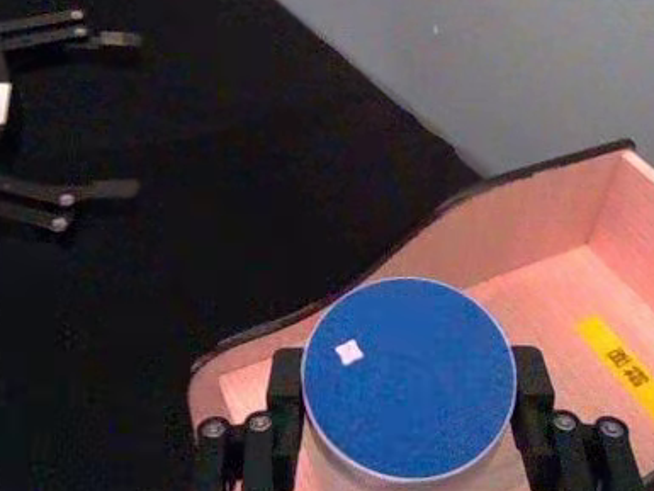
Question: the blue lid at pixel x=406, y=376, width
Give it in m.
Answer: approx. 0.047 m

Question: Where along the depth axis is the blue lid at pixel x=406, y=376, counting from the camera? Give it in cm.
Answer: approx. 14.7 cm

